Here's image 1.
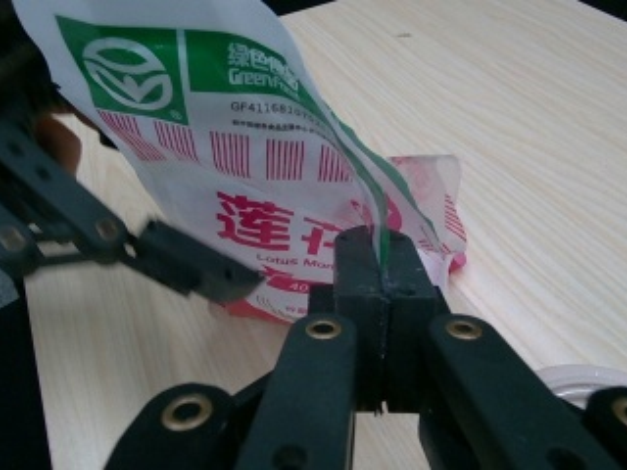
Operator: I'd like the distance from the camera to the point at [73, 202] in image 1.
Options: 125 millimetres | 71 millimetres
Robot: 125 millimetres
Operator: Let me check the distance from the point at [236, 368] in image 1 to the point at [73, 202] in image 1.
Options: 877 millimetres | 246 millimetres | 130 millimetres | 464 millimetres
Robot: 130 millimetres
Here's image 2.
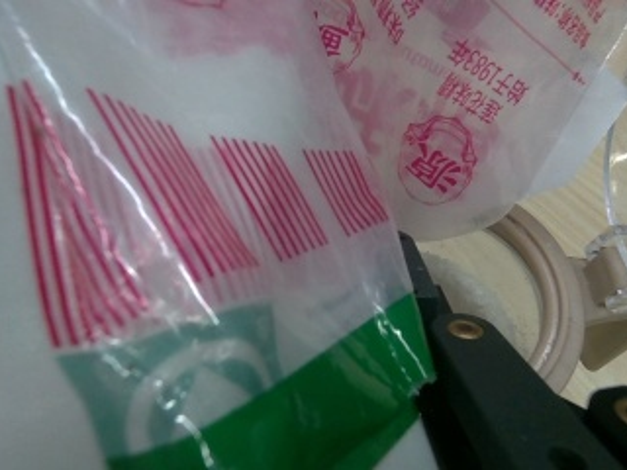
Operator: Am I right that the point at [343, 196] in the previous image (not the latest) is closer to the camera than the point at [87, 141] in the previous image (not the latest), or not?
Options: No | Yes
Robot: Yes
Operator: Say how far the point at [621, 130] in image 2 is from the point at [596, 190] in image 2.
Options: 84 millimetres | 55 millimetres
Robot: 55 millimetres
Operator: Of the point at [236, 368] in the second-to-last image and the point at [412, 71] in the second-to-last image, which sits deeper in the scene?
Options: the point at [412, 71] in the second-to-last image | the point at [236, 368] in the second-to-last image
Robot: the point at [412, 71] in the second-to-last image
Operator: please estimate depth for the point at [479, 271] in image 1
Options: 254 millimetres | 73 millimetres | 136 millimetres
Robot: 254 millimetres
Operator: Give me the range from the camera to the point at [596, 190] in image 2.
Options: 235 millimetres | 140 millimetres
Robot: 235 millimetres
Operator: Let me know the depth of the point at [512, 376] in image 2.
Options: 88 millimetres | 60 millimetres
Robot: 60 millimetres
